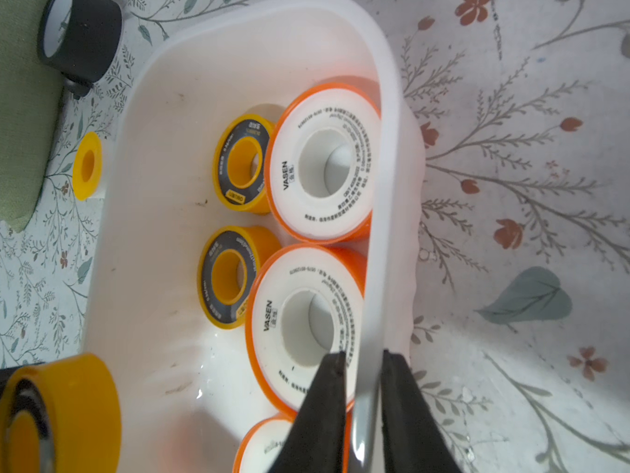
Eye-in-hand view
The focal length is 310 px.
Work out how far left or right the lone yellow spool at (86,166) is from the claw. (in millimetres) Roughly 253 mm left.
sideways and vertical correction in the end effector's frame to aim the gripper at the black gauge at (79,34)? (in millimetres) The sideways and vertical offset from the gripper's axis to the black gauge at (79,34) is 279 mm left and 83 mm up.
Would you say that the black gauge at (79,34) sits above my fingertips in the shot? Yes.
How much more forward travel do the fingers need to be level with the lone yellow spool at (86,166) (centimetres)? The lone yellow spool at (86,166) is 20.0 cm ahead.
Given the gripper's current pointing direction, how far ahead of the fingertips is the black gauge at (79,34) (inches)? That'd be 10.8 in.
